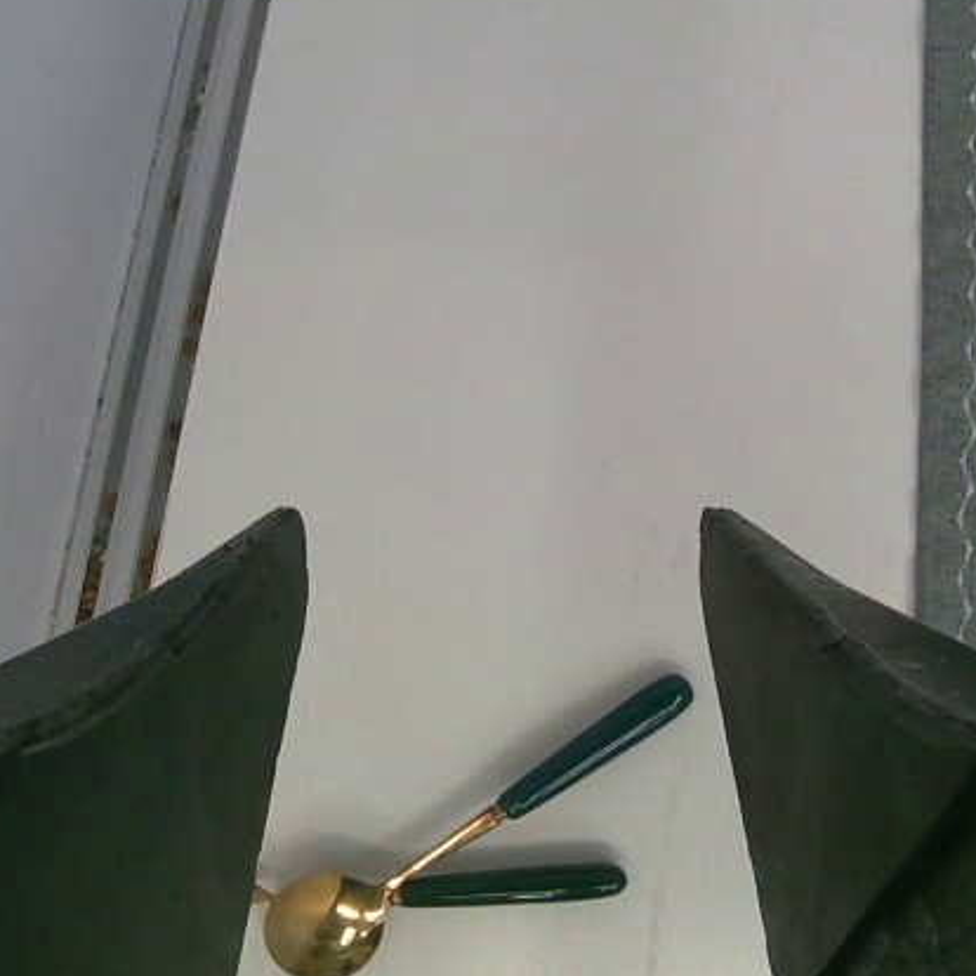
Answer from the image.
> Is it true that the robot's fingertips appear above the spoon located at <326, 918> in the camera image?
yes
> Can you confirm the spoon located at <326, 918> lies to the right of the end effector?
no
